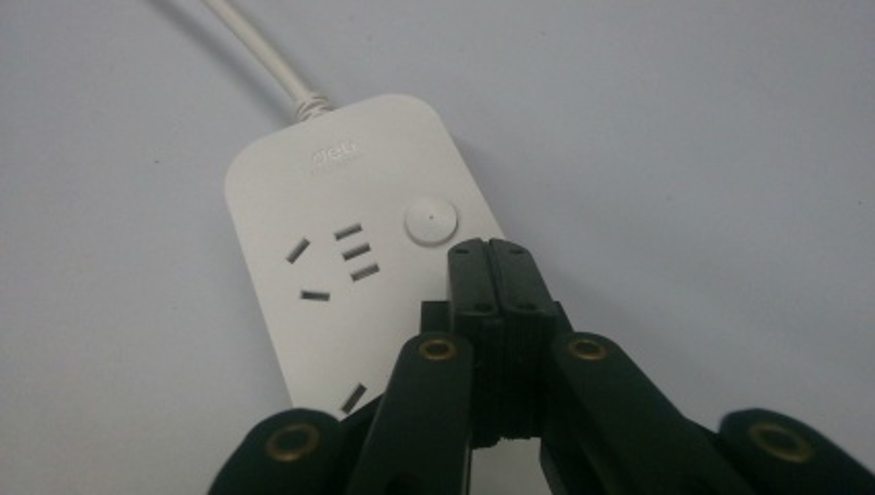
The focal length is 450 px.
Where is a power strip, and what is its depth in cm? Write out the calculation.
Location: (355, 201)
Edge pixels: (259, 292), (488, 209)
Span in pixels = sqrt((488 - 259)**2 + (292 - 209)**2) = 244 px
Real span ~ 6.5 cm
Depth = focal length * real span / span in pixels = 450 * 6.5 / 244 = 12.0 cm
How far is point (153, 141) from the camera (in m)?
0.168
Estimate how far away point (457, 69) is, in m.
0.181
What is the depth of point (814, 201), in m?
0.164
